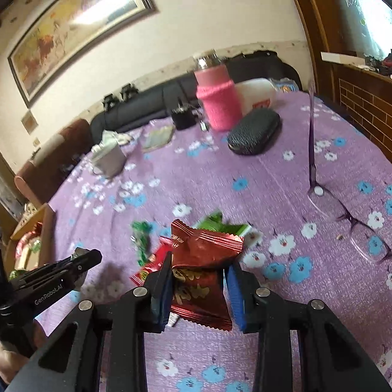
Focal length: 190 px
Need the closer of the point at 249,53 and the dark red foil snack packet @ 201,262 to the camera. Going with the dark red foil snack packet @ 201,262.
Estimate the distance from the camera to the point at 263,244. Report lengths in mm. Maybe 173 mm.
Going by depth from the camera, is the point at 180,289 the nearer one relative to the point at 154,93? Yes
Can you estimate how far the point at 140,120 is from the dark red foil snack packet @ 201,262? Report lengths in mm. Best guess: 1557 mm.
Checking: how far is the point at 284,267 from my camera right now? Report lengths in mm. 148 mm or so.
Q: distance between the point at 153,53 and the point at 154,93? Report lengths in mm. Just about 431 mm.
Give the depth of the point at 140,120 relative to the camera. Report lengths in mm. Roughly 1416 mm from the viewpoint.
